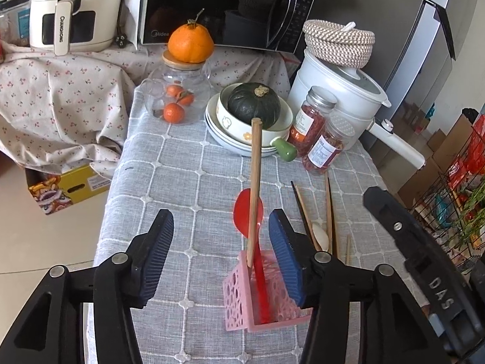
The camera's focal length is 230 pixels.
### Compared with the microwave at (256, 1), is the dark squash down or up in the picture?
Down.

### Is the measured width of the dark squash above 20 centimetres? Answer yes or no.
No.

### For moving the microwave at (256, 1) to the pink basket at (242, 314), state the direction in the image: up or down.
Down.

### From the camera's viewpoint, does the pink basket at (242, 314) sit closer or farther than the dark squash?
Closer.

